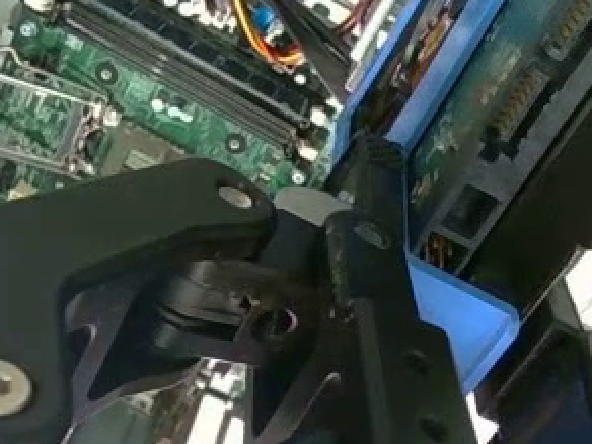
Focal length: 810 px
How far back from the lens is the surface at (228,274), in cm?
10.4 centimeters.
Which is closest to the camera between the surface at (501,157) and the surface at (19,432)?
The surface at (19,432).
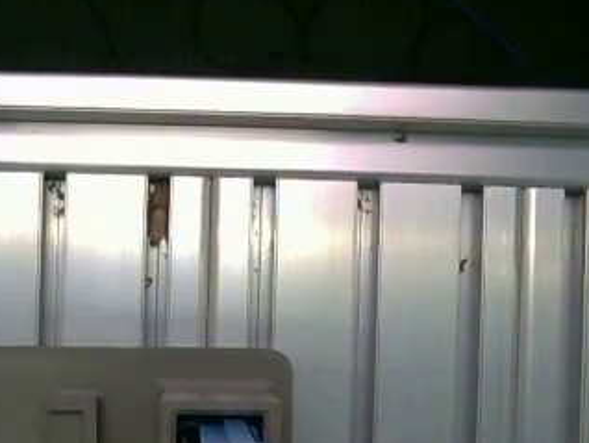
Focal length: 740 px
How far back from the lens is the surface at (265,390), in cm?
26.3 centimeters.
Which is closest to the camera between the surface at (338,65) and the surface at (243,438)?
The surface at (243,438).
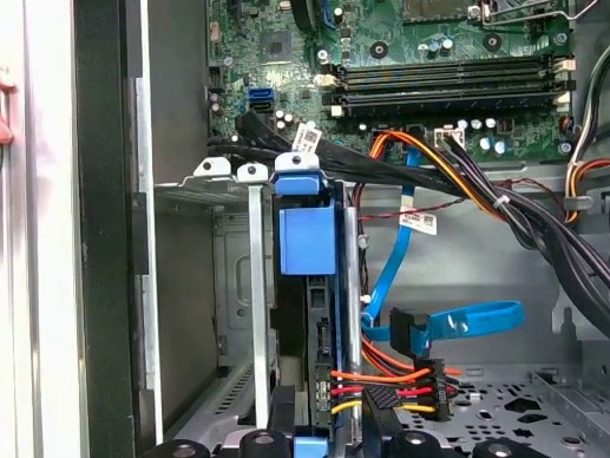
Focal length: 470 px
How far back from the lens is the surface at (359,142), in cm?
32.2 centimeters.
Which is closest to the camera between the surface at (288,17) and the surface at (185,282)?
The surface at (185,282).
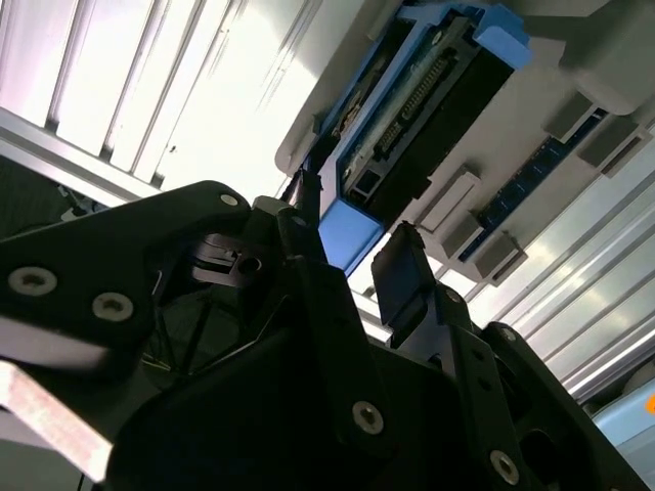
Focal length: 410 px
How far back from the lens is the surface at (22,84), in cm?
27.6 centimeters.
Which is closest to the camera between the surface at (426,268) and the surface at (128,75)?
The surface at (426,268).
